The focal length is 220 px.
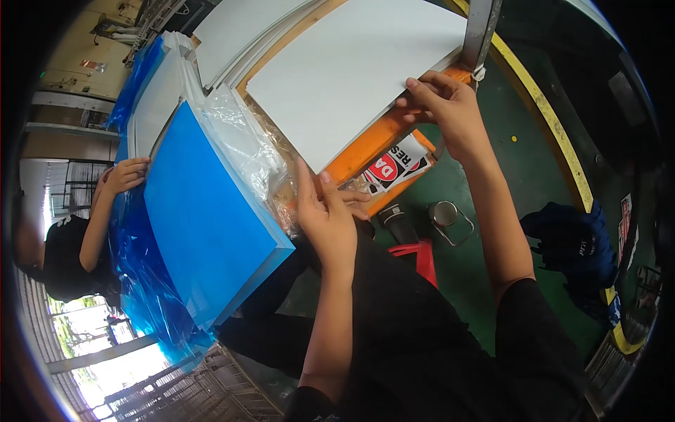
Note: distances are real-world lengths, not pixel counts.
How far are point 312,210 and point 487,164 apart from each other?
0.223 metres

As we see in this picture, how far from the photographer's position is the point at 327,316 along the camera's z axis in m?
0.291

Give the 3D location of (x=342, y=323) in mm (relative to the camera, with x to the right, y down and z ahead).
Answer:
(2, 160, 296)

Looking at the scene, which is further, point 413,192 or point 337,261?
point 413,192

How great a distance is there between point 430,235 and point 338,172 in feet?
2.527

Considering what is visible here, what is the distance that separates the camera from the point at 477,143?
0.198 meters

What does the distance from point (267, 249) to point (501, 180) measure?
0.294m

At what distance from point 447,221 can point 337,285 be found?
0.621 m

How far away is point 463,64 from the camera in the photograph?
231 mm

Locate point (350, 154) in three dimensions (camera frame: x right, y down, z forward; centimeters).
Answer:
(1.4, -9.0, 30.0)

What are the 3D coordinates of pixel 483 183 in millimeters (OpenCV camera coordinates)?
(174, -42, 218)

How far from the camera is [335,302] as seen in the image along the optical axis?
0.930 ft

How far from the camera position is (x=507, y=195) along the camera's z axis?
0.723 ft

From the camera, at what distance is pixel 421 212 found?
3.081 ft

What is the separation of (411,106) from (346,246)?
214 millimetres

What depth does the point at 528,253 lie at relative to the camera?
246mm

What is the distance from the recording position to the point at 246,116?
0.308m

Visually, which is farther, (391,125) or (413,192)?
(413,192)

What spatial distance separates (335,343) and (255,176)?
27.6 cm

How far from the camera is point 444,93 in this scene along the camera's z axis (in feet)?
0.718
